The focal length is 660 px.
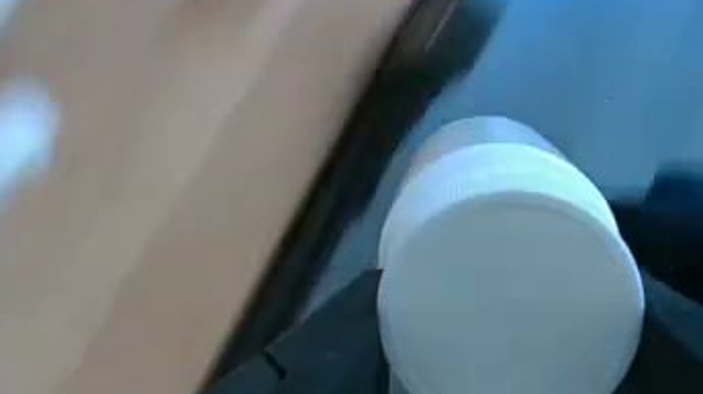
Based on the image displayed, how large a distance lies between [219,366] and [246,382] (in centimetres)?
24.9

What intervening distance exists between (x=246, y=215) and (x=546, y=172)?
0.239 m

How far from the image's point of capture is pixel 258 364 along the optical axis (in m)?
0.073

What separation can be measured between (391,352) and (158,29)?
25.8 cm

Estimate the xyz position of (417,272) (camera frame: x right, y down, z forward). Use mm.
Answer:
(9, 10, 92)

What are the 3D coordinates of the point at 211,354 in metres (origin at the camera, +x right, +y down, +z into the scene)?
(-0.062, 0.071, 0.306)

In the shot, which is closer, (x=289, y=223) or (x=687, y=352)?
(x=687, y=352)

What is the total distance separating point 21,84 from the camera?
0.951ft

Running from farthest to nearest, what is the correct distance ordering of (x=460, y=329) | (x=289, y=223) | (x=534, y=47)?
(x=534, y=47), (x=289, y=223), (x=460, y=329)

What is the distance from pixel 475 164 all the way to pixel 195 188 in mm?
233

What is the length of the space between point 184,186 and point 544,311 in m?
0.242

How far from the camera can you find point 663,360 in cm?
7.6

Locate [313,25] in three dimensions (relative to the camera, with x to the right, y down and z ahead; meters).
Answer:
(-0.019, -0.088, 0.341)

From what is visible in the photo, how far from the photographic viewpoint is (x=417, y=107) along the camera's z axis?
35.1cm

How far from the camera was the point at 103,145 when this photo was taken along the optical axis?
0.299 meters

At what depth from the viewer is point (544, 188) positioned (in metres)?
0.087

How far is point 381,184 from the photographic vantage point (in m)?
0.345

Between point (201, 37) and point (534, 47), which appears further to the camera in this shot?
point (534, 47)

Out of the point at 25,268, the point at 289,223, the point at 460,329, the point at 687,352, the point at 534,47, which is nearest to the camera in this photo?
the point at 687,352

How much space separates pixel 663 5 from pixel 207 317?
5.495 feet

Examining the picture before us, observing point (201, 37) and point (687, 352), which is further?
point (201, 37)

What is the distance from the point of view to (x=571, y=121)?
148.2 cm

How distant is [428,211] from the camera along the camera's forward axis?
0.297 feet
